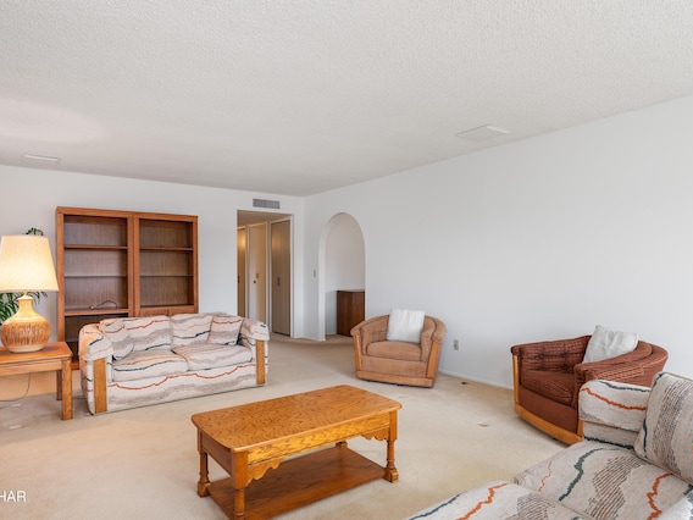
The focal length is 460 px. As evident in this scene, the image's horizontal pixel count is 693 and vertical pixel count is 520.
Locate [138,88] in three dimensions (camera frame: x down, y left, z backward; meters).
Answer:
(-1.15, 1.40, -3.01)

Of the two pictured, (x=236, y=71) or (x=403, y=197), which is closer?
(x=236, y=71)

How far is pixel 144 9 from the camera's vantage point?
6.85ft

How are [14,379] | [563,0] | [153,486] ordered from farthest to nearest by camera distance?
[14,379] → [153,486] → [563,0]

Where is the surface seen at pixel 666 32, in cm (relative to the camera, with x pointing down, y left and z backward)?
(-120, -169, -246)

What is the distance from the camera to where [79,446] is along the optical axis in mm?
3117

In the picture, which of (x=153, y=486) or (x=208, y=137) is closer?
(x=153, y=486)

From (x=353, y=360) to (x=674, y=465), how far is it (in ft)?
14.5

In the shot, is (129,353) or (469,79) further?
(129,353)

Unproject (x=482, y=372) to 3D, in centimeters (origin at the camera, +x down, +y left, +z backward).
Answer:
(120, -144, -489)

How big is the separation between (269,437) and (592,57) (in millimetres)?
2803

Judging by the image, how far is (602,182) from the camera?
12.9 ft

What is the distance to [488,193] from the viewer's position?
15.8ft

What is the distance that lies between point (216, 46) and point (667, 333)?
376cm

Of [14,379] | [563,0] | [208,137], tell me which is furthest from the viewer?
[14,379]

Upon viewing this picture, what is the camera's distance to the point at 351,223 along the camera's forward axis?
824 centimetres

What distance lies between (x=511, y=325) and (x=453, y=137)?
194cm

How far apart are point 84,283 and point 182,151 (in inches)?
92.7

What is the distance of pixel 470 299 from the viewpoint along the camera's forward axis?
5020mm

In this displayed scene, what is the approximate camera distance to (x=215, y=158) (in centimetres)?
497

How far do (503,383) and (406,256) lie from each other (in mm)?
1873

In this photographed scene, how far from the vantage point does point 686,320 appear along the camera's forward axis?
136 inches

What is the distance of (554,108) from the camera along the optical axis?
142 inches
